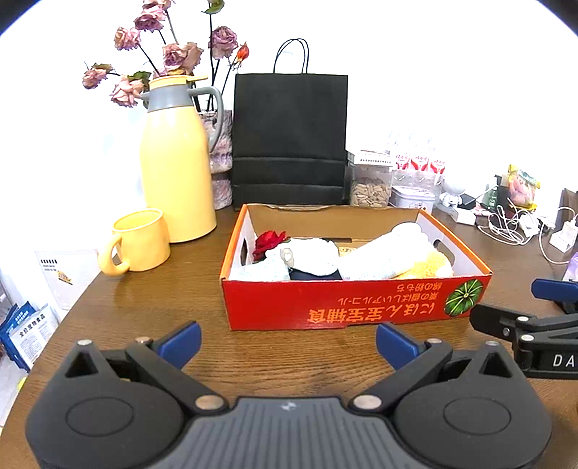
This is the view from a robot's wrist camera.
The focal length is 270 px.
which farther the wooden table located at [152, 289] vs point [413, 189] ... point [413, 189]
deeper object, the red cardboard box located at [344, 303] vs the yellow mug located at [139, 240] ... yellow mug
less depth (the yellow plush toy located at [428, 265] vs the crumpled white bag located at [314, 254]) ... yellow plush toy
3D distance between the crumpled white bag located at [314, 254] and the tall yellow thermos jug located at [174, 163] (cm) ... 28.8
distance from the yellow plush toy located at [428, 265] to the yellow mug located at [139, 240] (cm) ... 40.8
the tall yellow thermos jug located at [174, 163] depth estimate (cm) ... 40.9
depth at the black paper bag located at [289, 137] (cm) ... 54.8
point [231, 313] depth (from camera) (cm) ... 27.8
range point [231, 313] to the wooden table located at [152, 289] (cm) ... 16.2
